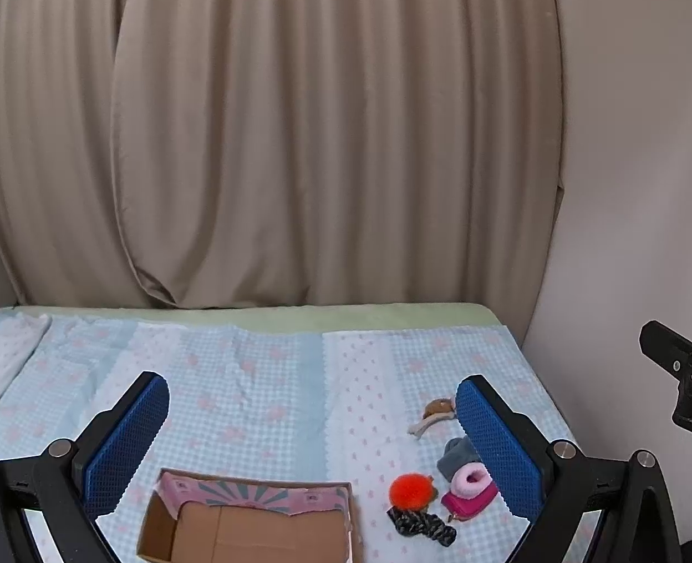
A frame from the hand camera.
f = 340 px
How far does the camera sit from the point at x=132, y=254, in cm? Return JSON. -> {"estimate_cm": 77.7}
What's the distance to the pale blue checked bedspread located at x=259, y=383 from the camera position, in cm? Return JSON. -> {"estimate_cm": 65.0}
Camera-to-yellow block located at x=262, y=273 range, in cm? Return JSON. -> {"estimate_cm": null}
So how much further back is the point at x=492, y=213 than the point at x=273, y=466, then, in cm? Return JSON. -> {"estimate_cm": 39.0}
